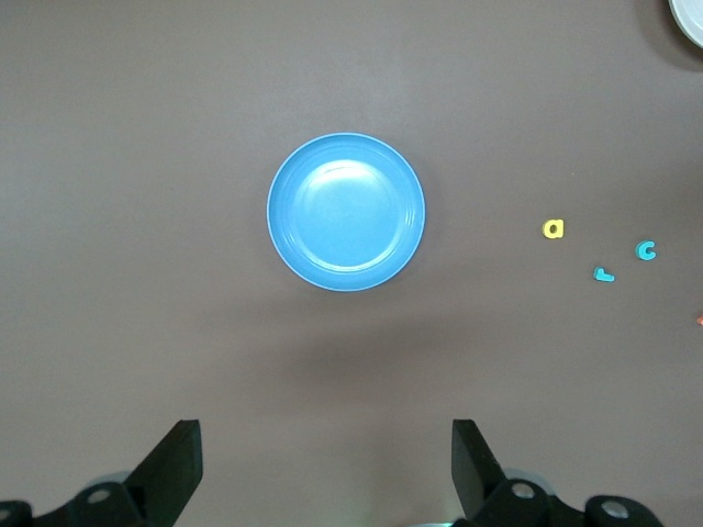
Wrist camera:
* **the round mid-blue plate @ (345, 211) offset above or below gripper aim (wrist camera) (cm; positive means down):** -10.1
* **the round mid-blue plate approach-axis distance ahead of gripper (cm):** 39.5
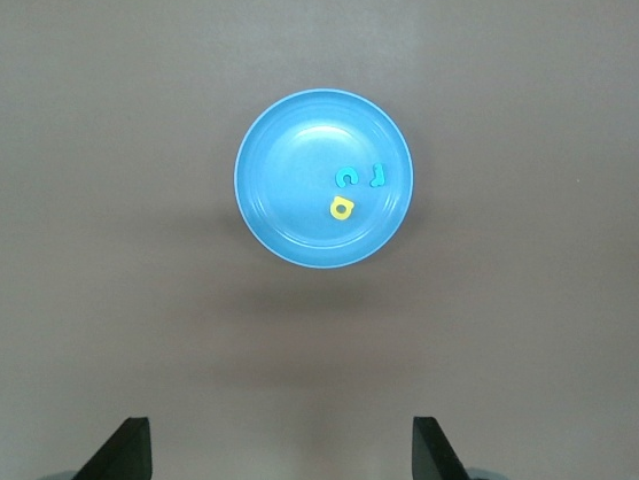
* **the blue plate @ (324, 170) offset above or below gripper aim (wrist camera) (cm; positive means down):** -13.2
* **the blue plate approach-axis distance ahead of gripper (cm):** 35.5
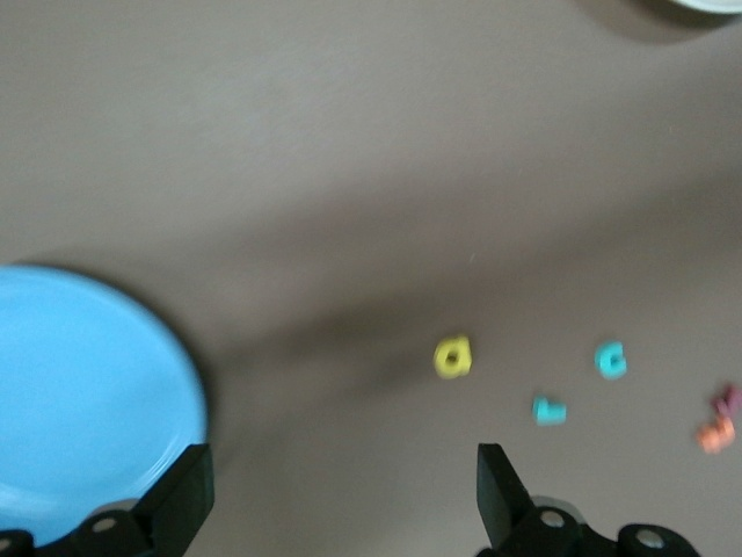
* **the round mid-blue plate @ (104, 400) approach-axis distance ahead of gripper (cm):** 12.8
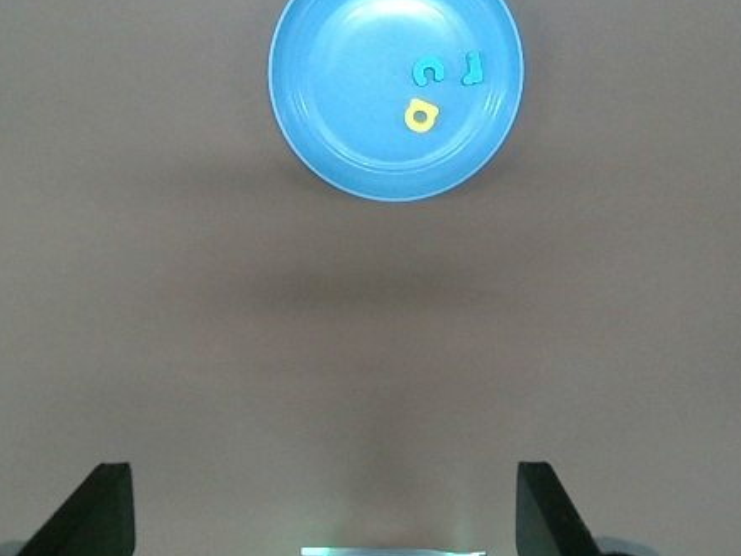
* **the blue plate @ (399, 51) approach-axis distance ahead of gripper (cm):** 36.9
